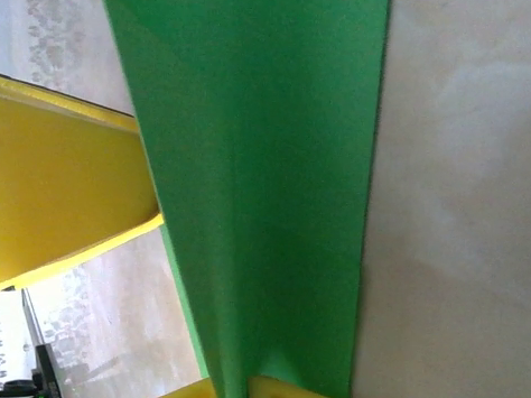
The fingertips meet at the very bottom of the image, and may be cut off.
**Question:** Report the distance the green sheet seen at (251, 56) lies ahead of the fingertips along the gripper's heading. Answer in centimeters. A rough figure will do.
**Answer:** 2 cm.

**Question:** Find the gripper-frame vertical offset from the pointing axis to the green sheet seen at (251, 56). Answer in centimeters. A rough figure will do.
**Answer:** 7 cm up.

